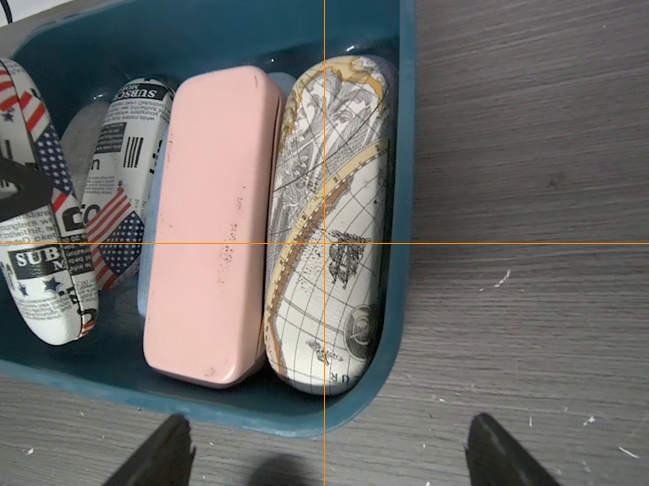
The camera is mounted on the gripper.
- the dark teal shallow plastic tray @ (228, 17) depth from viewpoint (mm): 253
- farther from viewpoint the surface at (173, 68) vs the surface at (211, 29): surface at (173, 68)
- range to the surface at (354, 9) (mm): 226
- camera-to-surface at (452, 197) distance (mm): 221
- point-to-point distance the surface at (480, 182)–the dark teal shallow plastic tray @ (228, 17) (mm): 204
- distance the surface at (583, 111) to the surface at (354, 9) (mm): 150
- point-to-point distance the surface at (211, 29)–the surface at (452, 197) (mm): 208
